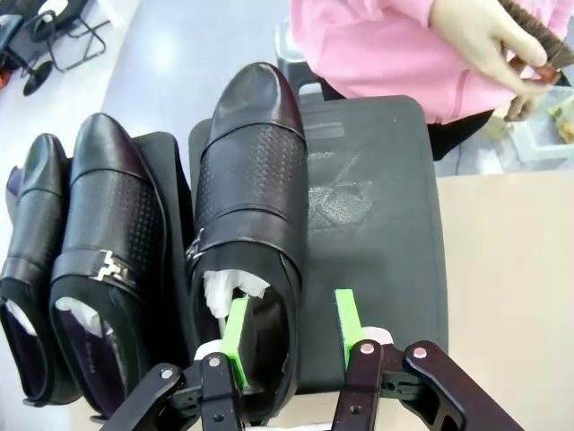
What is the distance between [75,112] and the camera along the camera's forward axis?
1699mm

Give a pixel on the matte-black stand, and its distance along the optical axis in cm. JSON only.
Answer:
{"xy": [377, 216], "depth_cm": 26.4}

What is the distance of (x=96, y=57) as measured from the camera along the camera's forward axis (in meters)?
1.840

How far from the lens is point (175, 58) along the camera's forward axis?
169.2cm

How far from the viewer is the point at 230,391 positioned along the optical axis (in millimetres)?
85

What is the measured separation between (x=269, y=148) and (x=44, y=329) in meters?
0.238

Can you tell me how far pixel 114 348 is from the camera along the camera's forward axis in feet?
0.795

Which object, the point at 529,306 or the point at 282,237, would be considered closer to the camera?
the point at 282,237

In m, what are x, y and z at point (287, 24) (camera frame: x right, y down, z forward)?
(-0.012, -0.752, 1.097)

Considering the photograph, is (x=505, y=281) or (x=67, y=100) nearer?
(x=505, y=281)

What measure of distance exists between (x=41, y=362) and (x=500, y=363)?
46.5 cm

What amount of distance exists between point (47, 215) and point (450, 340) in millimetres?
429

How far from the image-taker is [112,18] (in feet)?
6.465

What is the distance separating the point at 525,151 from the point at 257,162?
1.606 metres

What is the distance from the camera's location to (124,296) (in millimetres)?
205

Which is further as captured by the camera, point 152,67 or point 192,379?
point 152,67

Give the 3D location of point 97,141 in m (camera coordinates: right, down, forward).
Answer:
(-0.175, -0.072, 0.254)

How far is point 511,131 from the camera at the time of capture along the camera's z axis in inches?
49.47
